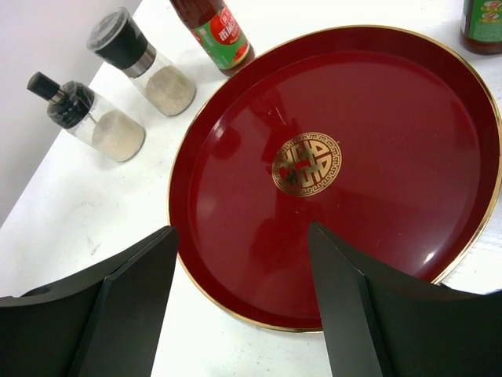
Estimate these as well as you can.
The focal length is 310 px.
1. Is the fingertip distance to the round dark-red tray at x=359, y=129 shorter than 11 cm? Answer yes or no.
no
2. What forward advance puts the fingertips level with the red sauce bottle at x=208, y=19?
approx. 28.4 cm
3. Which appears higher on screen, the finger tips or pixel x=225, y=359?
the finger tips
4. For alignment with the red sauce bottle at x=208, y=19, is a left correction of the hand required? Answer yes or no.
yes
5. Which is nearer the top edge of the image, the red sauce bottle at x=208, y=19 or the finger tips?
the red sauce bottle at x=208, y=19
